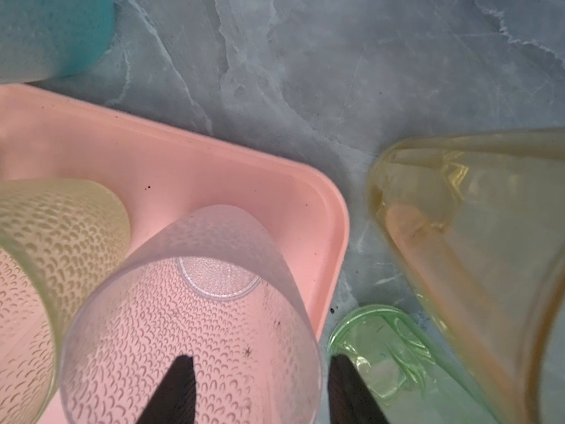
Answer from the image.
Along the line the hand is pointing, how far ahead of the fingertips does the dimpled pinkish tumbler at (200, 296) lie, in meters? Digits only. 0.081
Along the line the hand is pointing, how far ahead of the fingertips does the tray at (172, 171) lie, in meters? Digits only. 0.110
What planar move lines the claw up with the tray at (172, 171), no forward motion, in meters? Digits only. Count right and up as positive. (-0.054, 0.003)
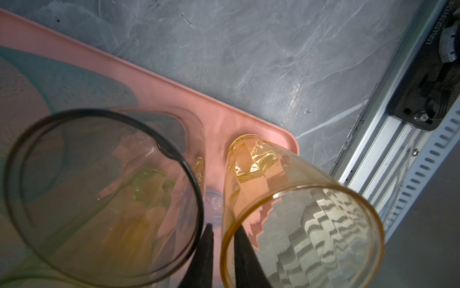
Along the line the hand is pointing, how far ahead of the fingertips does the salmon-pink rectangular plastic tray at (226, 122) lie, in meters? Digits only. 0.129
What planar move lines the claw up with the salmon-pink rectangular plastic tray at (226, 122), no forward motion, in meters? Digits only. Positive means right and up. (0.001, 0.016)
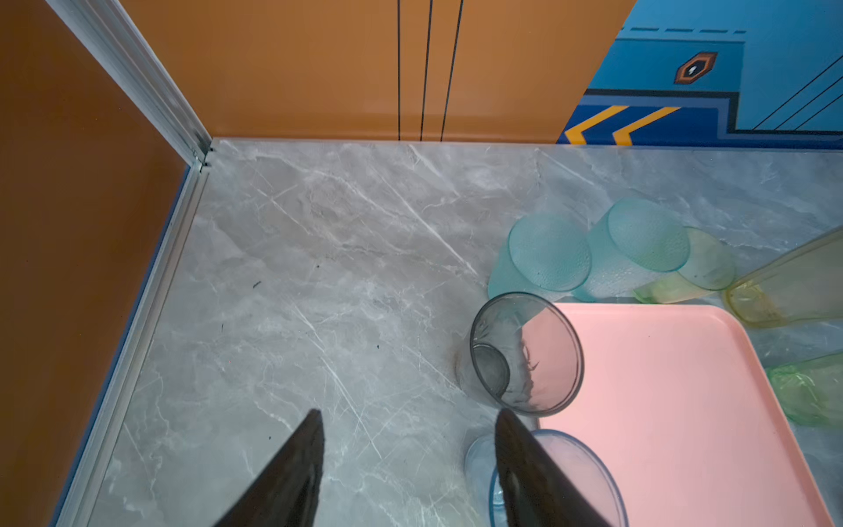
Along the line the hand is pointing, how far ahead of the fingertips does the pale blue tumbler at (639, 244) lie, in meters? Digits only. 0.197
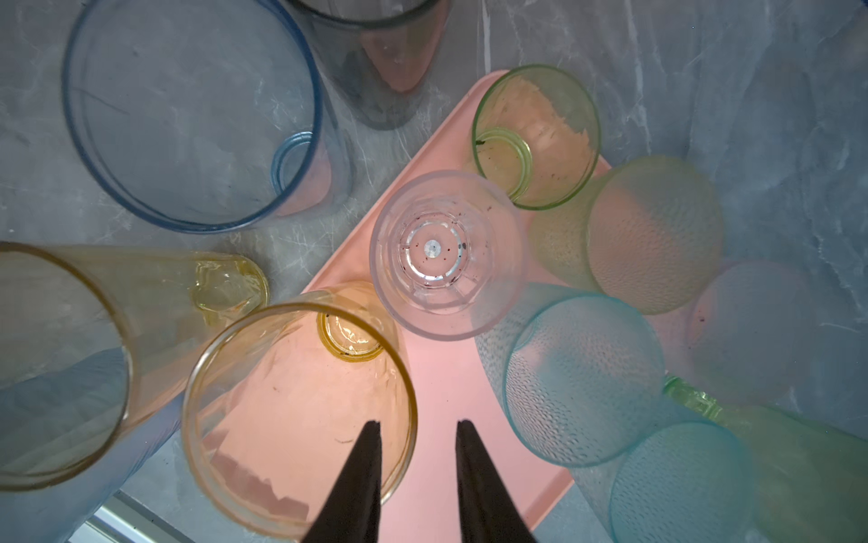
Along the line the hand is pointing, how far ahead of the fingertips does the tray at (453, 389) lie, in meters? Digits only. 0.126
